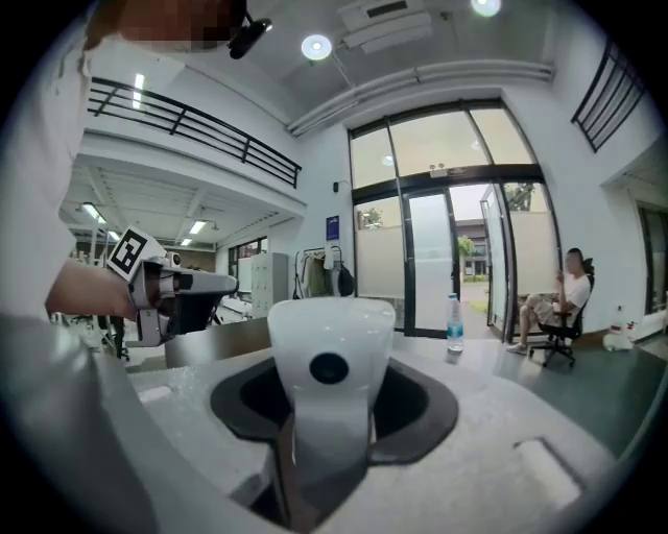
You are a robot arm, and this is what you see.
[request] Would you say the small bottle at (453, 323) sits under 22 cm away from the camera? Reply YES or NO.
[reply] NO
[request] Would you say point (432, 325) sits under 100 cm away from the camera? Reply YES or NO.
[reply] NO
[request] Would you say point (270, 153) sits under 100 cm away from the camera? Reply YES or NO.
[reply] NO
